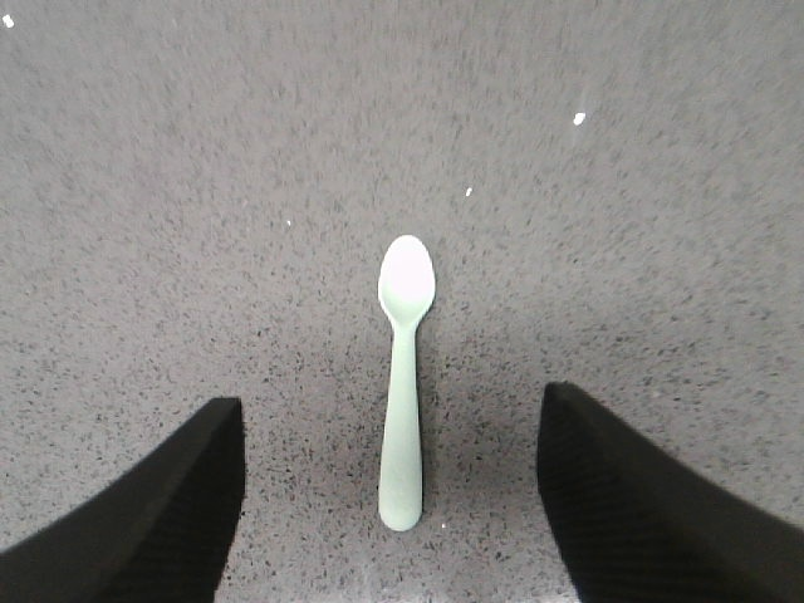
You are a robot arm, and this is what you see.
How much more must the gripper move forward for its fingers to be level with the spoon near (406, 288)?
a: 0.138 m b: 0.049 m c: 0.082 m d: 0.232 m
d
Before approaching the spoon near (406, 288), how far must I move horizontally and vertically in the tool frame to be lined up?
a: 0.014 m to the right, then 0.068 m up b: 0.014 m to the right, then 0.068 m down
b
